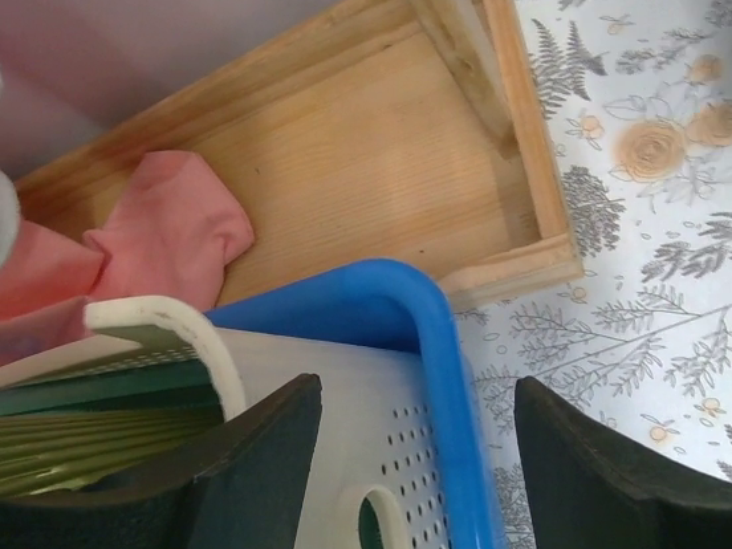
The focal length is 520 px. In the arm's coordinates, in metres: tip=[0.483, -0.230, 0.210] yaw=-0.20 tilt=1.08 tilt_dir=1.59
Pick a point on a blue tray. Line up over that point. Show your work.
Blue tray: at (381, 304)
Going straight down, the gripper lands at: (535, 395)
Offset right in the picture ≈ -0.055 m
Offset up in the picture ≈ 0.043 m
Picture right, in the arm's axes = (cos(yaw), sin(yaw)) = (cos(-0.20), sin(-0.20)) = (0.980, -0.199)
Picture up, in the arm's axes = (-sin(yaw), cos(yaw)) = (0.199, 0.980)
Move = offset right × picture right + offset up × picture up = -0.055 × (0.980, -0.199) + 0.043 × (0.199, 0.980) = (-0.045, 0.053) m
Target = tip + move = (0.483, -0.230) + (-0.045, 0.053) = (0.438, -0.177) m
Distance to move = √((-0.045)² + 0.053²) = 0.070 m
Lined up before the move (within 0.02 m)? 0.070 ≥ 0.02, so no
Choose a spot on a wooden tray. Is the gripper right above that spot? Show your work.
Wooden tray: at (342, 134)
Going straight down, the gripper lands at: (535, 395)
Offset right in the picture ≈ -0.147 m
Offset up in the picture ≈ 0.209 m
Picture right, in the arm's axes = (cos(yaw), sin(yaw)) = (cos(-0.20), sin(-0.20)) = (0.980, -0.199)
Picture up, in the arm's axes = (-sin(yaw), cos(yaw)) = (0.199, 0.980)
Move = offset right × picture right + offset up × picture up = -0.147 × (0.980, -0.199) + 0.209 × (0.199, 0.980) = (-0.102, 0.234) m
Target = tip + move = (0.483, -0.230) + (-0.102, 0.234) = (0.381, 0.004) m
Distance to move = √((-0.102)² + 0.234²) = 0.255 m
Lined up (within 0.02 m)? 0.255 ≥ 0.02, so no
